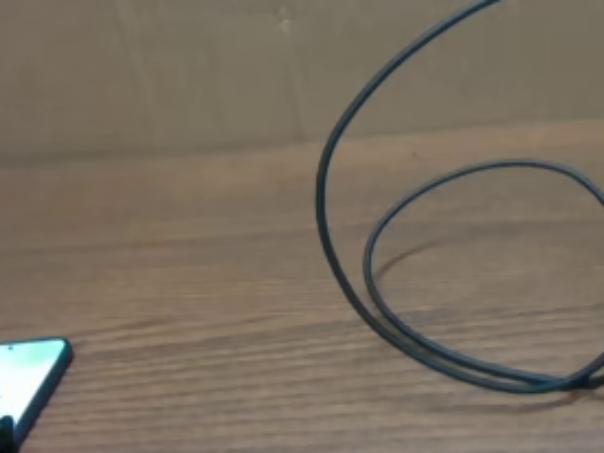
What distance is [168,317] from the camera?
17.95 inches

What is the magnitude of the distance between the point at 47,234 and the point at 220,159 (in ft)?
0.52

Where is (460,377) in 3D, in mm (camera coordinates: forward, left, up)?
(357, -80, -75)

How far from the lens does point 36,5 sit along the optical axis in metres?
0.65

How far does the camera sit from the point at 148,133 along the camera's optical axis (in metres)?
0.69

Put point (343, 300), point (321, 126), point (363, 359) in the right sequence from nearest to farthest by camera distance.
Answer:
point (363, 359), point (343, 300), point (321, 126)

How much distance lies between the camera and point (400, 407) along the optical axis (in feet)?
1.15

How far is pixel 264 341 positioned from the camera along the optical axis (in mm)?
415

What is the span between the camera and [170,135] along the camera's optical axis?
69.1cm

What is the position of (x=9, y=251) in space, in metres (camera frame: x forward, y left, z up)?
(0.576, 0.223, -0.018)

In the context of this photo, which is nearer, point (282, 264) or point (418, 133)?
point (282, 264)

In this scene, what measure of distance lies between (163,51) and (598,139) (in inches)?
15.16

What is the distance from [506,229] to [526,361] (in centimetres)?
12.6

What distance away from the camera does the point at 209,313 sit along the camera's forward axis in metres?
0.45

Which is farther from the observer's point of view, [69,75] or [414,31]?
[69,75]

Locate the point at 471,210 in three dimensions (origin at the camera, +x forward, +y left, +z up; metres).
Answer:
(0.494, -0.120, 0.012)

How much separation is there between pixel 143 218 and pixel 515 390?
13.45 inches

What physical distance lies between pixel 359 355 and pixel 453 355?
0.169ft

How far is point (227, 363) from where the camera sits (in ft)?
1.33

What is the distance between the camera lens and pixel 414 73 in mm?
602

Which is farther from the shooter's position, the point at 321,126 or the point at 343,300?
the point at 321,126

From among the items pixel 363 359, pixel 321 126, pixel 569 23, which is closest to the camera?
pixel 363 359

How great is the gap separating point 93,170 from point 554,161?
421 millimetres
